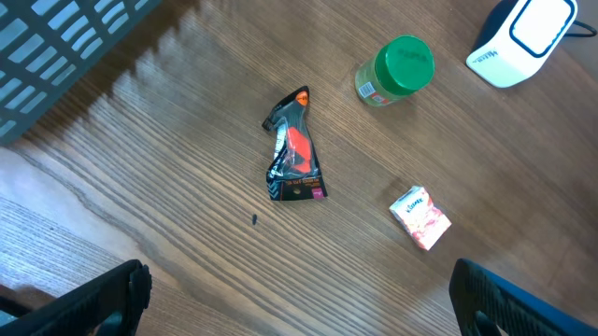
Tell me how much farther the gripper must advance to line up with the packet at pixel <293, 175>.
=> Roughly 26.2 centimetres.
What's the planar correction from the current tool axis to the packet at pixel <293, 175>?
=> 0.7 centimetres left; 10.1 centimetres down.
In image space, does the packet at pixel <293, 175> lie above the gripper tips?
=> Yes.
